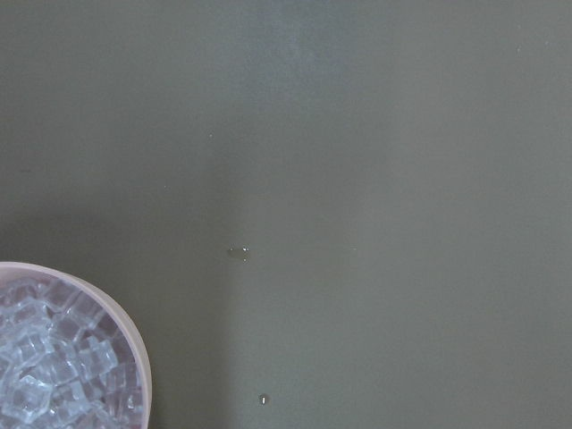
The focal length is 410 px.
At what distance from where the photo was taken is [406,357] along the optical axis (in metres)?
0.39

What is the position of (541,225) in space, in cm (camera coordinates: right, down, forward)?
(24.8, 1.2, 40.3)

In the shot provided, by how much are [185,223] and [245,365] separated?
14.3 cm

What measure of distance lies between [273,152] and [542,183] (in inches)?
10.46

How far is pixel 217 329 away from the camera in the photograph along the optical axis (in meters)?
0.38

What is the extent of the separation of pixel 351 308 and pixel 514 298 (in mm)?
158

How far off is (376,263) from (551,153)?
208 millimetres

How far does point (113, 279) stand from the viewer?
0.38 m

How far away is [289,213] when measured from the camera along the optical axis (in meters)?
0.39

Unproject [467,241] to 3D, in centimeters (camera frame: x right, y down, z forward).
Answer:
(17.4, 2.8, 39.9)

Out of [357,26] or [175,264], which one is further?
[357,26]

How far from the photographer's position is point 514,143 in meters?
0.41

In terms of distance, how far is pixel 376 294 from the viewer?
391 millimetres

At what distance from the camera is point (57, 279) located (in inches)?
12.53

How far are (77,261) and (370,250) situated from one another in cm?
27.4

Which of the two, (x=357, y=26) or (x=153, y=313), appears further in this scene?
(x=357, y=26)

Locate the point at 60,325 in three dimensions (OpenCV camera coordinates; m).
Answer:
(-0.175, 0.087, 0.319)

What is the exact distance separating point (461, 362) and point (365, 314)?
0.10 meters

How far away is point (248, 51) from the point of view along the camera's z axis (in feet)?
1.33

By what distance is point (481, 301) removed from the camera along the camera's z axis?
395mm

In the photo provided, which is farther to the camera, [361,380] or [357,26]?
[357,26]
